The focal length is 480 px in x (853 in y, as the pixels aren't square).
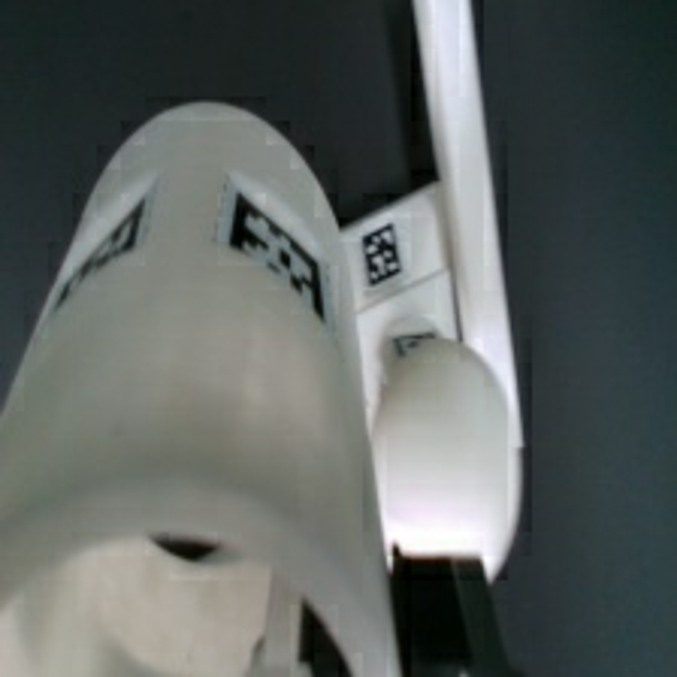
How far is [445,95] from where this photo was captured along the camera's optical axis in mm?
264

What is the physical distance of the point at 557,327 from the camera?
0.327 m

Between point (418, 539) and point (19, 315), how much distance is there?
25.4cm

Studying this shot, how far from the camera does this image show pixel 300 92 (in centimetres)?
28.5

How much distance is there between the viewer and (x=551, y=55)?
29.7cm

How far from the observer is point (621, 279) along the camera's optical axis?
32.6 cm

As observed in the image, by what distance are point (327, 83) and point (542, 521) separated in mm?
232

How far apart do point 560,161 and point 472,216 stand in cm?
7.7

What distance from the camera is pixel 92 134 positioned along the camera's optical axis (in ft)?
0.910

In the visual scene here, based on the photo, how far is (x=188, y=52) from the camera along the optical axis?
27.6 centimetres

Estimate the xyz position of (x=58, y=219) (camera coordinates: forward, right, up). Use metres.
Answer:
(0.283, -0.168, 0.038)

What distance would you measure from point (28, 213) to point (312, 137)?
16.8 centimetres

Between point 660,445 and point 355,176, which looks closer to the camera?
point 355,176

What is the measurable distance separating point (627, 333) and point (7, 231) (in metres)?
0.399

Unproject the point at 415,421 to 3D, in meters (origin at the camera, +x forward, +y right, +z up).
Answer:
(0.183, 0.028, -0.019)

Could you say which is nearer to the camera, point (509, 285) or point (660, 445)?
point (509, 285)

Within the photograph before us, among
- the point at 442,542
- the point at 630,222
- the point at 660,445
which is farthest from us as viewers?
the point at 660,445

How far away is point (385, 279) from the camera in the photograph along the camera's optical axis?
0.930ft

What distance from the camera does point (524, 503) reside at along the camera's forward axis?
1.135ft

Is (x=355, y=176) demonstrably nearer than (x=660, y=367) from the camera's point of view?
Yes

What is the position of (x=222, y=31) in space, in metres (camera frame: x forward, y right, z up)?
(0.276, -0.070, 0.098)

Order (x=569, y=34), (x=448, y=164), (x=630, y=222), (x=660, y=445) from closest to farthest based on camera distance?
(x=448, y=164) < (x=569, y=34) < (x=630, y=222) < (x=660, y=445)

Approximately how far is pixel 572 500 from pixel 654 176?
13.6 centimetres
